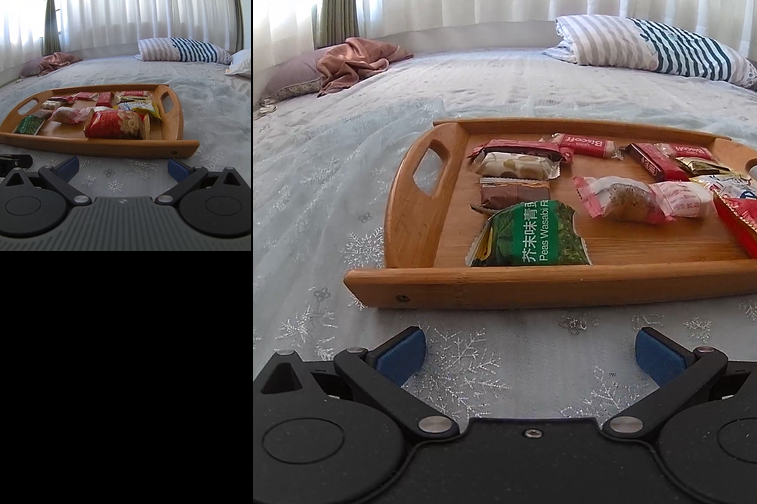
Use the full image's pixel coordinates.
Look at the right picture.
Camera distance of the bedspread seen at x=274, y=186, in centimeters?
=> Roughly 29cm.
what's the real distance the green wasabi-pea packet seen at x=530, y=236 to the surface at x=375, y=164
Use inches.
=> It comes to 8in.
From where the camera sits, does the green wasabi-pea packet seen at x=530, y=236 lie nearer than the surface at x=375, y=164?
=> Yes.
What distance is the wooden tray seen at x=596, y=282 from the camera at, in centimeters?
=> It's 16cm away.
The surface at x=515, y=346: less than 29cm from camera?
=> Yes.
